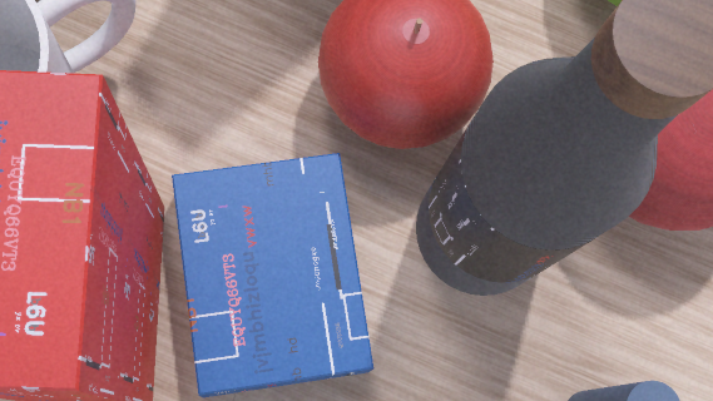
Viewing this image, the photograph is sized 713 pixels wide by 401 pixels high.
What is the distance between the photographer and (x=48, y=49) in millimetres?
375

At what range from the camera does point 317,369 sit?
0.421m

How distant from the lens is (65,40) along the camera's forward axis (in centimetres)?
47.2

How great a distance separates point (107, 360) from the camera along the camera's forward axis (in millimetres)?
315

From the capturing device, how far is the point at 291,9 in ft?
1.589

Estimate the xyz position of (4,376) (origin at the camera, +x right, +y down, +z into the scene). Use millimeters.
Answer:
(-92, 46, 270)

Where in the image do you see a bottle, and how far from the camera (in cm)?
[572,139], 28.8 cm

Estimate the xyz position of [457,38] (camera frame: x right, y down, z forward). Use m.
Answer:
(0.041, -0.065, 0.416)

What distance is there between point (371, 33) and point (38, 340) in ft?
0.648

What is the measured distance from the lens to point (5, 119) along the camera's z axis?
28.5 cm

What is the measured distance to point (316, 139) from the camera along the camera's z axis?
0.471 m

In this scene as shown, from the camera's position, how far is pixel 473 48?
42.0 centimetres

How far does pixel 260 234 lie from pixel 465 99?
102mm

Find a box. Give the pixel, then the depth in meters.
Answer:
(46, 247), 0.278 meters
